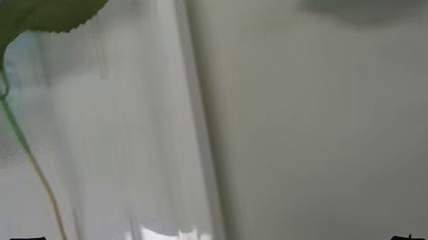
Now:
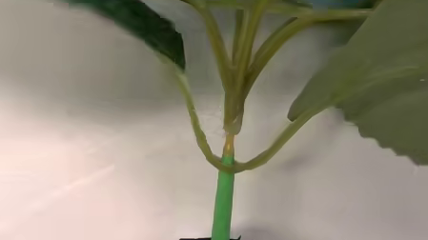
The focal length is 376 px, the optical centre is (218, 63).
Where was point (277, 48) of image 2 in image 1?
out of view
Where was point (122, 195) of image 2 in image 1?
[365, 51]
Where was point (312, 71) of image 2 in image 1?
out of view
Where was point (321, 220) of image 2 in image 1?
out of view
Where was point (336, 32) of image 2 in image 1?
out of view
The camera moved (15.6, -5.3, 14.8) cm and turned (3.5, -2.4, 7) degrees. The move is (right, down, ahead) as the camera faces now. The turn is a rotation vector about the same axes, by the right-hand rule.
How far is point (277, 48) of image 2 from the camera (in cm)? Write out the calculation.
Same point in image 1: out of view, so can't triangulate
Estimated depth: about 11.7 cm
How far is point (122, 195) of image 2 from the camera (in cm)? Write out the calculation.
Same point in image 1: (365, 51)
Lens distortion: small
Corrected for the turn = (365, 51) rotated by (-3.5, 2.4, -7) degrees = (382, 55)
Shift in x = 382 - 122 = 260 px
Pixels from centre = 382 - 218 = 164 px
Depth = (focal length * move right - pixels from centre * move ahead) / shift = (376 * 15.6 - 164 * 14.8) / 260 = (5865.6 - 2427.2) / 260 = 3438.4 / 260 = 13.2 cm
